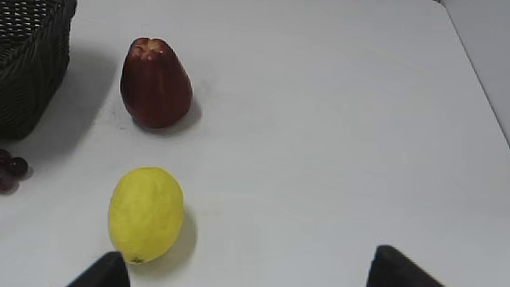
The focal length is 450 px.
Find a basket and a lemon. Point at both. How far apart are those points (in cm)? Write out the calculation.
Basket: pixel (14, 28), depth ~ 49.8 cm
Lemon: pixel (147, 198), depth ~ 33.6 cm
Gap across the image ~ 25.8 cm
Depth gap = 49.8 - 33.6 = 16.2 cm
Total distance = sqrt(gap across the image**2 + depth gap**2) = sqrt(25.8**2 + 16.2**2) = 30.5 cm
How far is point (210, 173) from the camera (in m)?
0.43
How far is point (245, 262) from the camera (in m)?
0.37
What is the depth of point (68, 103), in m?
0.48
